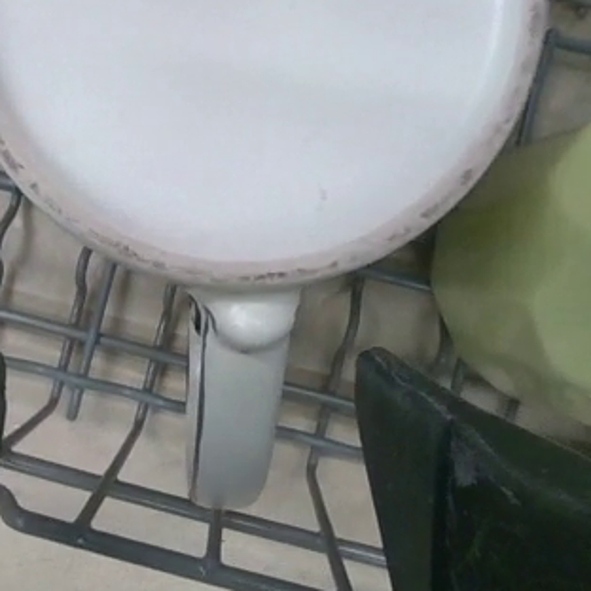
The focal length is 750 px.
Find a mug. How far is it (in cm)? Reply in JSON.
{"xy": [233, 59], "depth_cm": 12.5}
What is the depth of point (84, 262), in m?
0.250
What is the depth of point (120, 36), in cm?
12.5
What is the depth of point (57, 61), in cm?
12.5
